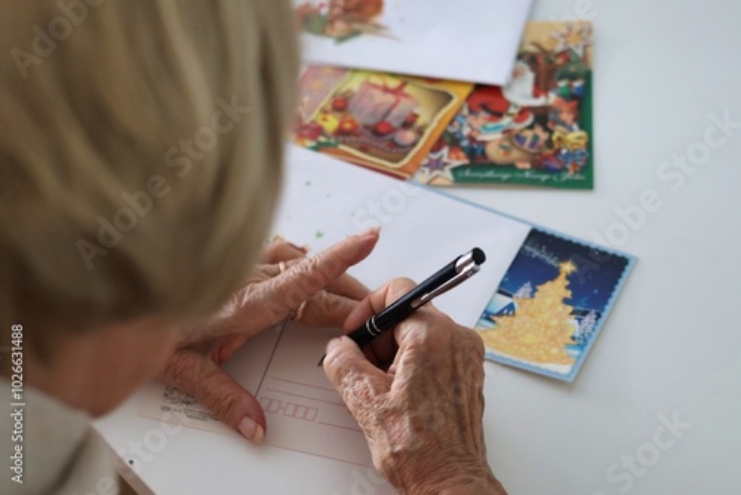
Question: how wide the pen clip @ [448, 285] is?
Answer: 0.5 centimeters

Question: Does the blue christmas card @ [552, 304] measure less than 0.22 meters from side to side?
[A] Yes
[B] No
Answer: A

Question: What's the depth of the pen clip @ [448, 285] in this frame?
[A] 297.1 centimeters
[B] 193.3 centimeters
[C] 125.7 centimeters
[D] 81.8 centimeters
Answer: D

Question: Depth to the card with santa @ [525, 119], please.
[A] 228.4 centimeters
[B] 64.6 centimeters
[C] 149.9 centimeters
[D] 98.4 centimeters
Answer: D

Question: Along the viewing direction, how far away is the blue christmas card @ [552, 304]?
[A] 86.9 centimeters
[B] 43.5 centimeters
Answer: A

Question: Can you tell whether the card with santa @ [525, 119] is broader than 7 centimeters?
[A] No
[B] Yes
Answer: B

